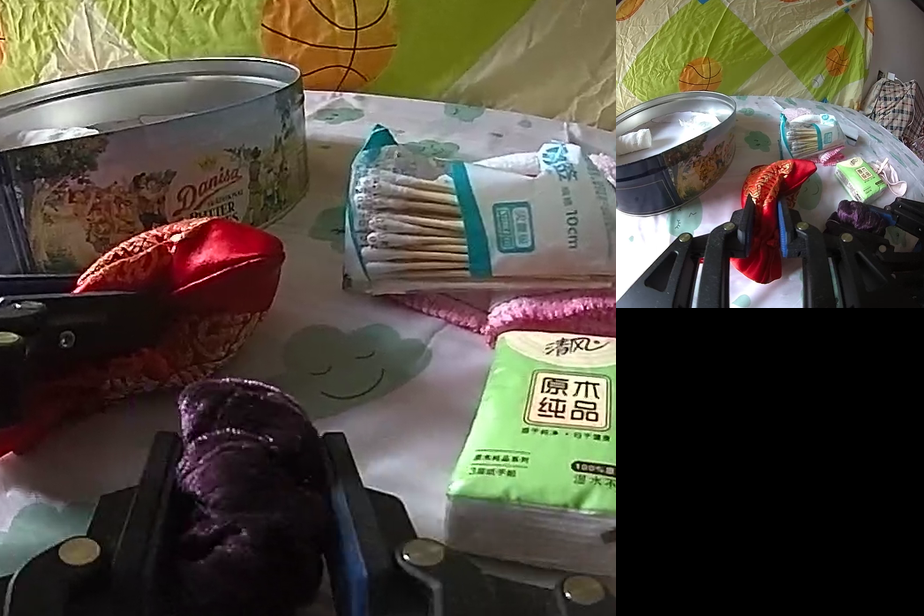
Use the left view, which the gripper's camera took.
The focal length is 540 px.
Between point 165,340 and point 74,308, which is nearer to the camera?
point 74,308

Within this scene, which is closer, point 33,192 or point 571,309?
point 571,309

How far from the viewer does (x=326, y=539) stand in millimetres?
91

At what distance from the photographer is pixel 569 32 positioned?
43.0 cm

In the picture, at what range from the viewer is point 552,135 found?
0.439 meters

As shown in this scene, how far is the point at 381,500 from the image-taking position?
3.67 inches

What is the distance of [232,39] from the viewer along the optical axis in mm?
548

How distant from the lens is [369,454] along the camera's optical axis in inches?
5.85

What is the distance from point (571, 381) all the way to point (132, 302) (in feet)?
0.406

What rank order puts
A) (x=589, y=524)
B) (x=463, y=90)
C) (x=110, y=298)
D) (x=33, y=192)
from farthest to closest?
1. (x=463, y=90)
2. (x=33, y=192)
3. (x=110, y=298)
4. (x=589, y=524)

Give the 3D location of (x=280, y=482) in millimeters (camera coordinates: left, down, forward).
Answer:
(5, 32, 97)

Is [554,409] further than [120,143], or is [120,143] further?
[120,143]

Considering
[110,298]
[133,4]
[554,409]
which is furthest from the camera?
[133,4]

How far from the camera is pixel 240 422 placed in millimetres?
110

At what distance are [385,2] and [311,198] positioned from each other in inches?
11.46

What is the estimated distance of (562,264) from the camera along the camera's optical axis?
0.564 ft

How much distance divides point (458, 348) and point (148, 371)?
0.107m

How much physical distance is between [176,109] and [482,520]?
1.382 feet

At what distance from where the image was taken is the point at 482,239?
183 millimetres

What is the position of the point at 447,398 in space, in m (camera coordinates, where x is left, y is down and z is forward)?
(-0.045, 0.029, 0.168)

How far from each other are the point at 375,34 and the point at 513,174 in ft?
1.305

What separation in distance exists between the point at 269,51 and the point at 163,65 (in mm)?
166

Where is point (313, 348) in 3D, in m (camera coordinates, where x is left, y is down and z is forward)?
(-0.002, 0.014, 0.191)
